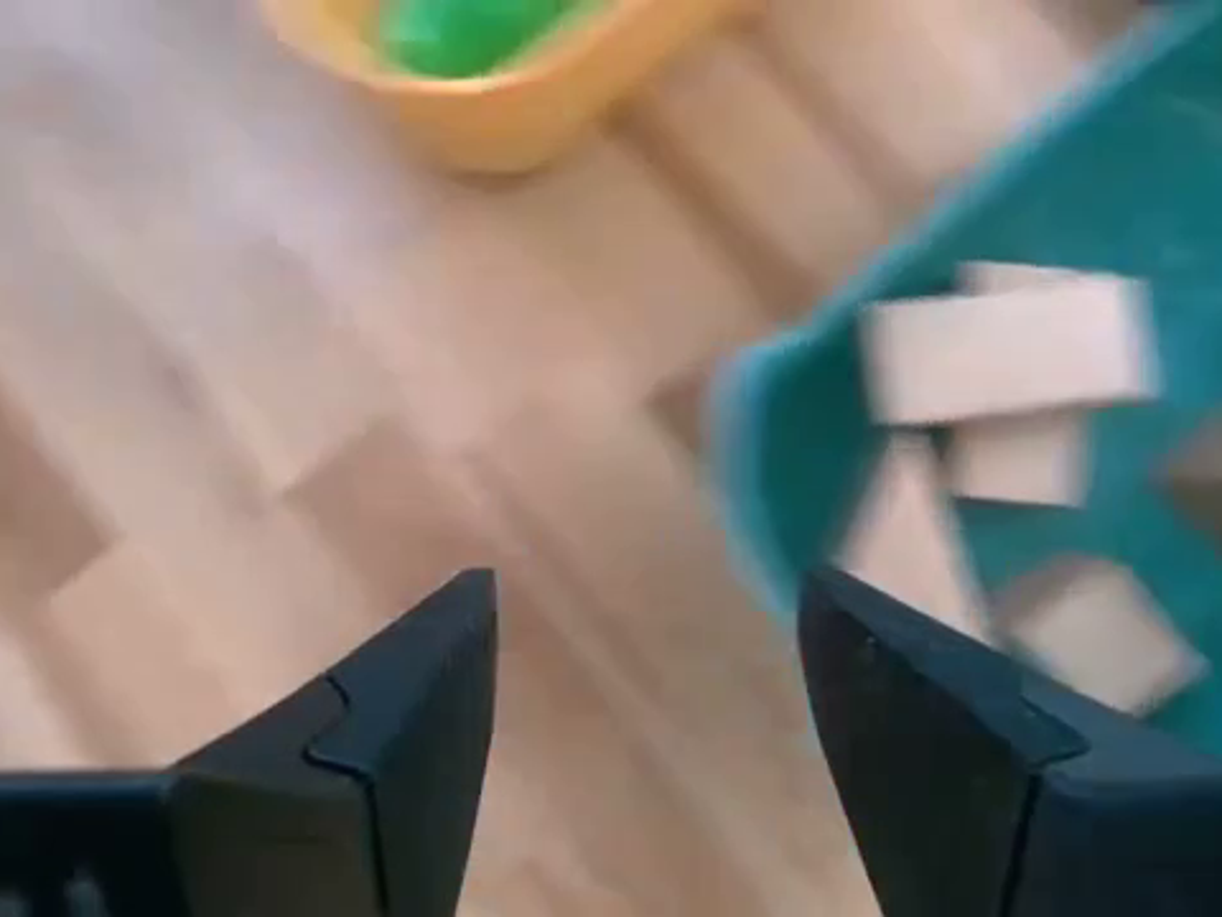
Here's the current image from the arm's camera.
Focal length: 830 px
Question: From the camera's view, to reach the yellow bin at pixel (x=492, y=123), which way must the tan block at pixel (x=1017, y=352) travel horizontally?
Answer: left

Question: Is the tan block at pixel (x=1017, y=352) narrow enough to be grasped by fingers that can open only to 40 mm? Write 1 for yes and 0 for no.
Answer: 1

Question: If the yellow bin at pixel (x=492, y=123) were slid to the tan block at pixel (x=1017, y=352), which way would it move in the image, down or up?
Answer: down

